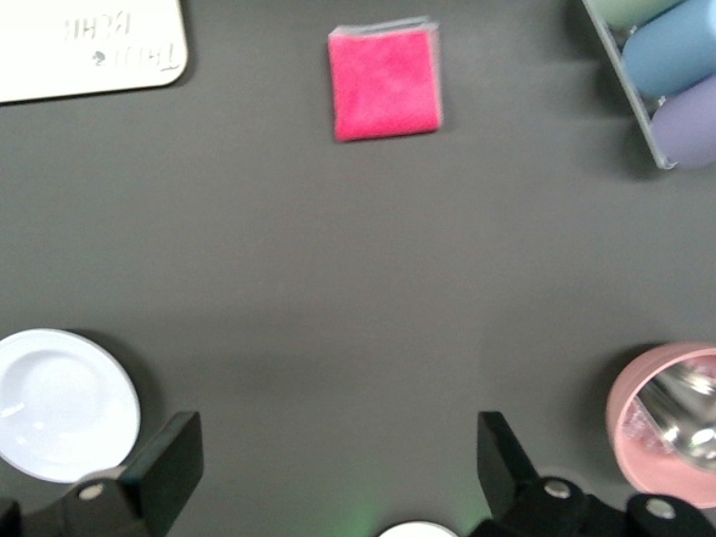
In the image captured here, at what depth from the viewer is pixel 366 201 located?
57.0 cm

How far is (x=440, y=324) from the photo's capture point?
0.602 meters

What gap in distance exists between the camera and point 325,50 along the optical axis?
0.532m

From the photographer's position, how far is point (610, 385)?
60.6cm

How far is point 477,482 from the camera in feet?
2.125

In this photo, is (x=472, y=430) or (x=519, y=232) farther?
(x=472, y=430)

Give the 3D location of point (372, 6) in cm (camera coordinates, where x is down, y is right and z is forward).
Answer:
(-29.3, 1.6, 51.9)

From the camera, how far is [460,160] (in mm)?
553

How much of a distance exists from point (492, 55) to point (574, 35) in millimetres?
91

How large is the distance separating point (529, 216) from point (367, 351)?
0.865ft

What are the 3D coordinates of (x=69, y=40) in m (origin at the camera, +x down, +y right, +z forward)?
(-0.266, -0.337, 0.544)

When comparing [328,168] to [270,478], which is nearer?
[328,168]

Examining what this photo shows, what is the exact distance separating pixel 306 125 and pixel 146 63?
199mm

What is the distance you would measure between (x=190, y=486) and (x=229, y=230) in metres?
0.474

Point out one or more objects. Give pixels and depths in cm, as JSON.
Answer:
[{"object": "white plate", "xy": [52, 405], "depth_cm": 65.3}]

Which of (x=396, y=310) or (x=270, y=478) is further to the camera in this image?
(x=270, y=478)

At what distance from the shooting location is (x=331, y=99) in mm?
544

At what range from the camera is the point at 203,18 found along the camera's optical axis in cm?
53.2
